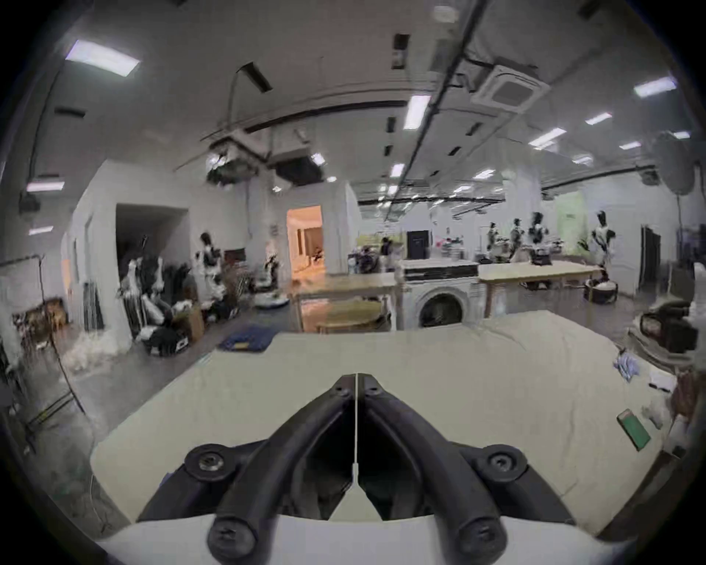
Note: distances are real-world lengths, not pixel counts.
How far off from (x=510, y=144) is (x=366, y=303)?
707.2 cm

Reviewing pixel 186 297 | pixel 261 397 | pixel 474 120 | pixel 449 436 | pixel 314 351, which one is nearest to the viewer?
pixel 449 436

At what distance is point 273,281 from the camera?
3681 mm

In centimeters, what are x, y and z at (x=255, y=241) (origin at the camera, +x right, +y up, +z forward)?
(-290.4, 124.1, 567.3)

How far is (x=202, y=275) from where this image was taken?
2.985 meters

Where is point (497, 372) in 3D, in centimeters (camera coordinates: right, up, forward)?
(49.9, -31.0, 57.1)

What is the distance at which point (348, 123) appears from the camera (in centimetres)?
564.2

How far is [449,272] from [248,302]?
13.724 feet

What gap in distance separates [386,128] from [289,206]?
440.0 centimetres

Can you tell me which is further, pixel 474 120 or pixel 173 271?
pixel 474 120

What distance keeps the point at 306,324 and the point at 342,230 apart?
4.901m

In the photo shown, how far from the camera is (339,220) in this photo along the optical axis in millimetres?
6217

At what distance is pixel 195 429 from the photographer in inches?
15.29

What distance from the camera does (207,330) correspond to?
2.671 meters

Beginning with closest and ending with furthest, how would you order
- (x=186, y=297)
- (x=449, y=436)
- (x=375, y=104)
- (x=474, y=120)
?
(x=449, y=436)
(x=375, y=104)
(x=186, y=297)
(x=474, y=120)

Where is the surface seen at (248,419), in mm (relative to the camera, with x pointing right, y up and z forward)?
(-303, -391, 471)

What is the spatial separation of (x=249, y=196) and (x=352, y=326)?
5.796 m

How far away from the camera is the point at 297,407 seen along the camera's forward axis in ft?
1.773

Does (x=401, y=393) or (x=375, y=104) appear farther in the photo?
(x=375, y=104)

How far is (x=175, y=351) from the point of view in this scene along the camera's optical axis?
1851mm

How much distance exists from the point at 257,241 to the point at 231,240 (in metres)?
0.822

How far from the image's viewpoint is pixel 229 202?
197.06 inches

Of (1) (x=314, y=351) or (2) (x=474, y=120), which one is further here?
(2) (x=474, y=120)
